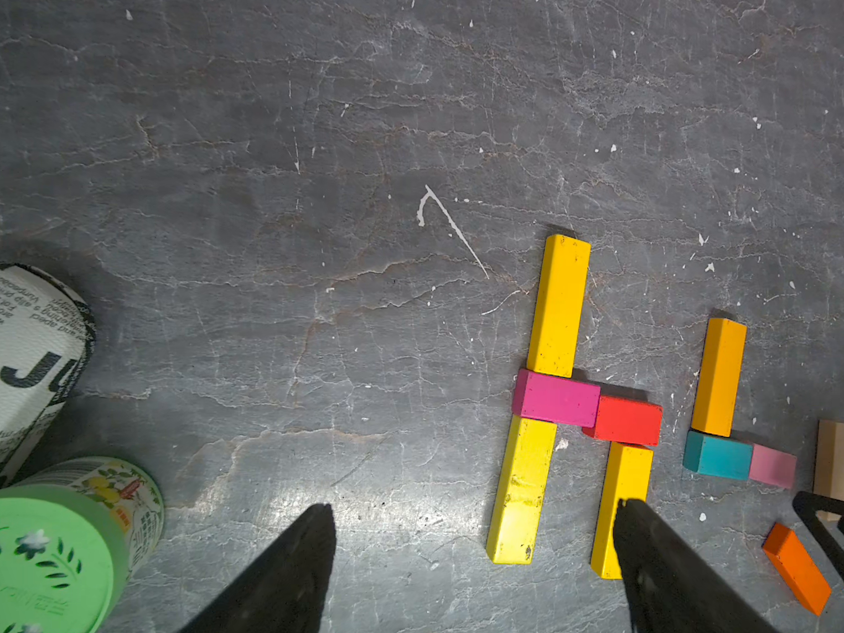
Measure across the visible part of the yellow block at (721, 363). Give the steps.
Physical span ~ 9.0 cm
Edges: (710, 433), (729, 320)
Span in the image = sqrt((729 - 710)**2 + (433 - 320)**2) = 115 px
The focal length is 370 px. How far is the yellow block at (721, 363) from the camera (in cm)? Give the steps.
Depth = focal length * physical span / span in the image = 370 * 9.0 / 115 = 29.0 cm
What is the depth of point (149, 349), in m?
0.192
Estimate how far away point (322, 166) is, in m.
0.220
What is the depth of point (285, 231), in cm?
21.3
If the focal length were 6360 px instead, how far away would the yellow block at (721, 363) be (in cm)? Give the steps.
Depth = focal length * physical span / span in the image = 6360 * 9.0 / 115 = 497.7 cm
